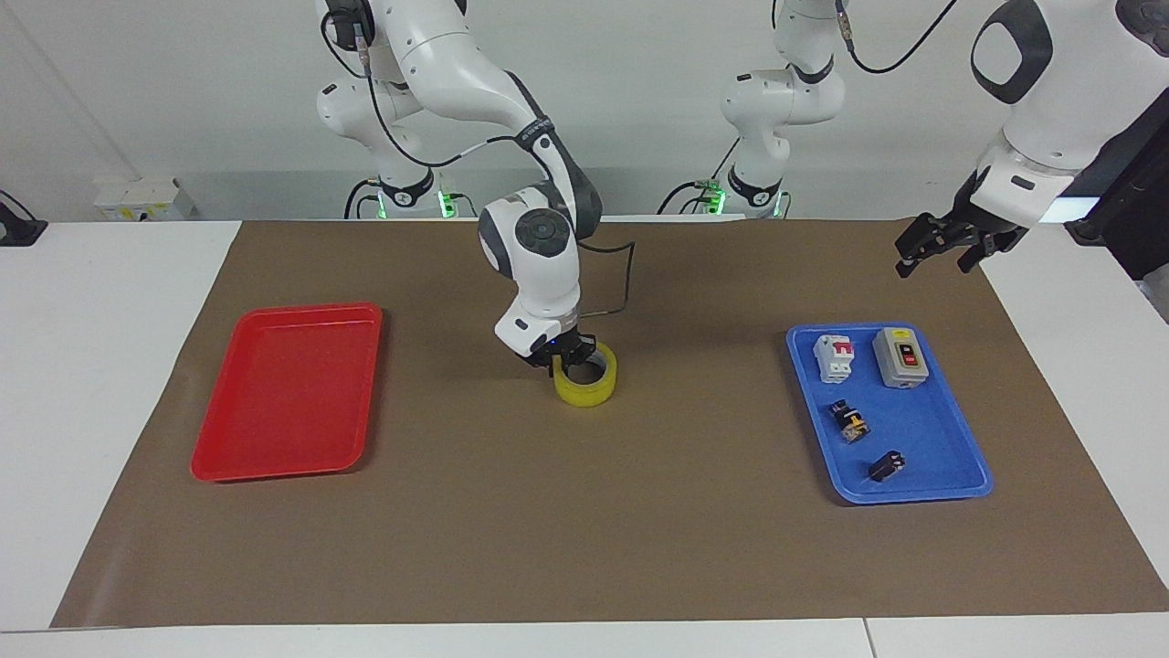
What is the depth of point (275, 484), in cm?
88.1
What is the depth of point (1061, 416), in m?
0.995
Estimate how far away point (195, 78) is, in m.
1.584
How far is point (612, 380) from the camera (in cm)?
97.5
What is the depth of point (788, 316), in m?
1.097
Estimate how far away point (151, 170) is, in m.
1.826
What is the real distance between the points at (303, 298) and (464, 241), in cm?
33.7
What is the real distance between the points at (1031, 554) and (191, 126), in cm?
227.1
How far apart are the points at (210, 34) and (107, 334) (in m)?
0.916
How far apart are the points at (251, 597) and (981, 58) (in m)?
1.126
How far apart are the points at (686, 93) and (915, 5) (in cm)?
63.0
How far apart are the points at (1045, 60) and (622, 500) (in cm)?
73.4
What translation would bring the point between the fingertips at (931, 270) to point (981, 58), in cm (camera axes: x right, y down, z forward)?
-5.0, -20.5, -16.7
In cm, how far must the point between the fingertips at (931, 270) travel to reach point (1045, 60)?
28.9
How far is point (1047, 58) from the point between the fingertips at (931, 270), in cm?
29.1
